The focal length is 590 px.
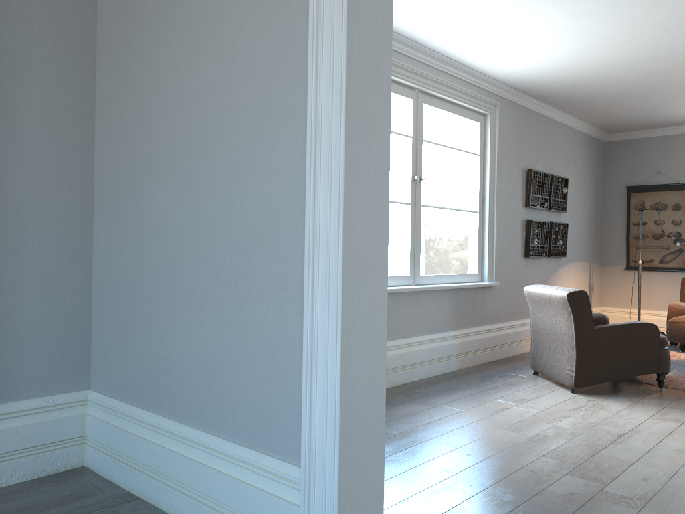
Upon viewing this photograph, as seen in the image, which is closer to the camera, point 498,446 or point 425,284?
point 498,446

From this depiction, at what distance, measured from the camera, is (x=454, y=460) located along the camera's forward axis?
3021 millimetres

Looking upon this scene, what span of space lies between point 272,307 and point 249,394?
0.33 meters

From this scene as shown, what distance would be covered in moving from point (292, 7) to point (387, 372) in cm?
321

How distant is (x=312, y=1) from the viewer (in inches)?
72.5

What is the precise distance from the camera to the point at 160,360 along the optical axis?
2486 mm

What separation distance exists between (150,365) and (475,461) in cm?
167

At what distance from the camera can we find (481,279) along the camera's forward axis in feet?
19.2

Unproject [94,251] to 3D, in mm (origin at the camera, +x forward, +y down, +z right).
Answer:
(2896, -6, -1210)

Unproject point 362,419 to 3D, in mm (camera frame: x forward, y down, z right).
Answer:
(1865, 524, 62)

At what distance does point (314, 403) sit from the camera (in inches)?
72.4

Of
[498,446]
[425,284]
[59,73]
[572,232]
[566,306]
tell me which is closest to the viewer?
[59,73]

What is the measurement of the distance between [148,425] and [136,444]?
0.11 meters

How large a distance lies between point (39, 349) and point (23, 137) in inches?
38.0

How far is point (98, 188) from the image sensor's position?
9.43 feet

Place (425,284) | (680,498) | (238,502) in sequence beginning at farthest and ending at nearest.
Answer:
(425,284) > (680,498) > (238,502)

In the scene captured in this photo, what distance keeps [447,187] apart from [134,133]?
24.2 meters

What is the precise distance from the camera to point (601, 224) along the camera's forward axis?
26.9ft

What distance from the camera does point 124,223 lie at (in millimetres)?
2704

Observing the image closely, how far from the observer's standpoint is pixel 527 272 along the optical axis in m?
6.50

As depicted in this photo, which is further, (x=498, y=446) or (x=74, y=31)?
(x=498, y=446)

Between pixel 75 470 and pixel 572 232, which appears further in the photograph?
pixel 572 232

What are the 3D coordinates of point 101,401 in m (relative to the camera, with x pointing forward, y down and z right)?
(2.79, 0.70, -1.14)
